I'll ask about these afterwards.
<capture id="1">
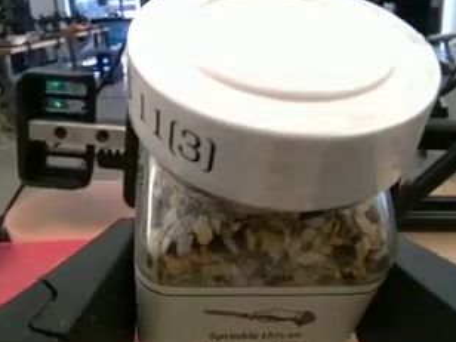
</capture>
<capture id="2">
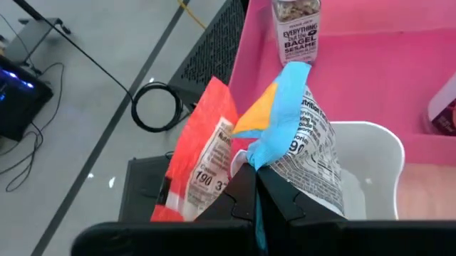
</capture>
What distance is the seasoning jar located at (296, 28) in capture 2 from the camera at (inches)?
9.2 inches.
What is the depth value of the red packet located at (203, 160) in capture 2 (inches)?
4.8 inches.
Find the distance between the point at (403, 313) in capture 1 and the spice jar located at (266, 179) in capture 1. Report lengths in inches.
1.3 inches.
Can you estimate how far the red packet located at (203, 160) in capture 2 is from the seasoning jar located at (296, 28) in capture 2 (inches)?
7.2 inches.
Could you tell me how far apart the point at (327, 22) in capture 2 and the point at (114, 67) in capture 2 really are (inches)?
71.2 inches.
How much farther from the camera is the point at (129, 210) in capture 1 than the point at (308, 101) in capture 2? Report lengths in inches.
19.7 inches.
